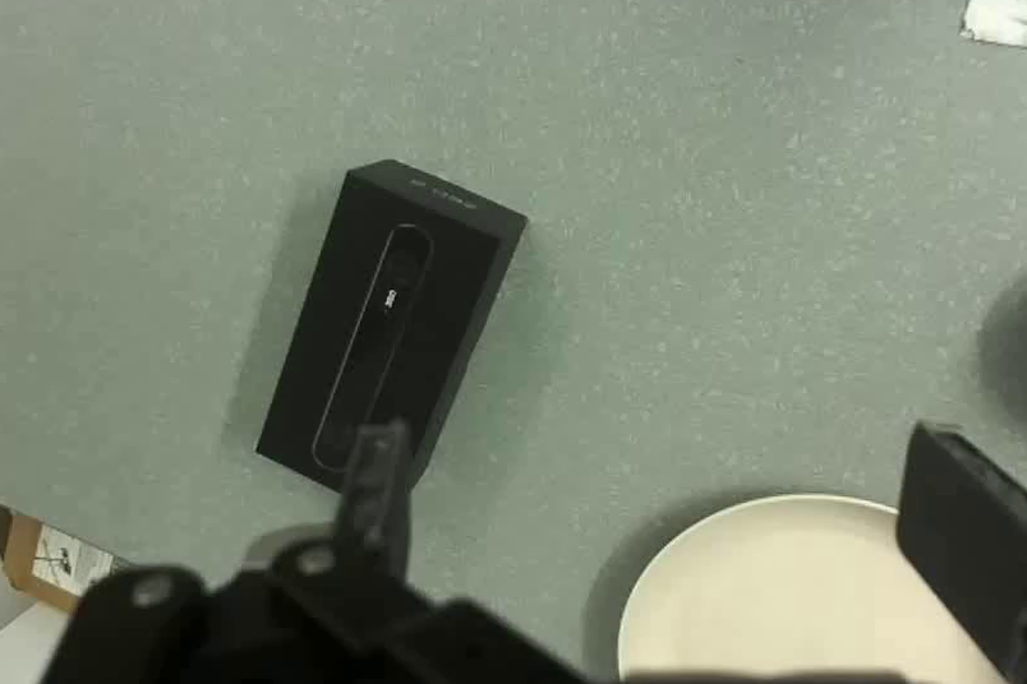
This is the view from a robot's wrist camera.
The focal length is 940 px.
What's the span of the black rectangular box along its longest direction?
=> 21.4 centimetres
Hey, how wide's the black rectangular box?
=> 11.0 centimetres
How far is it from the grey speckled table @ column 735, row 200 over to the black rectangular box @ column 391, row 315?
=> 22.1 centimetres
